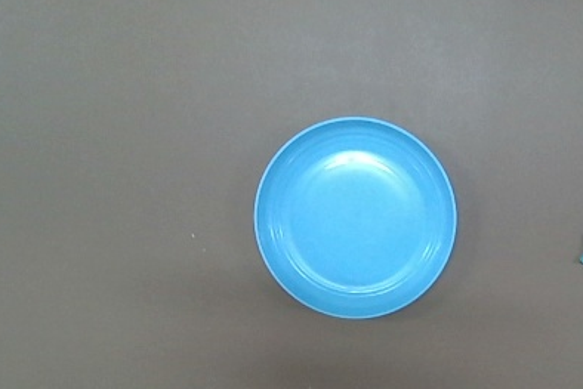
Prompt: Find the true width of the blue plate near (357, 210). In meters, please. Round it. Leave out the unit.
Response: 0.20

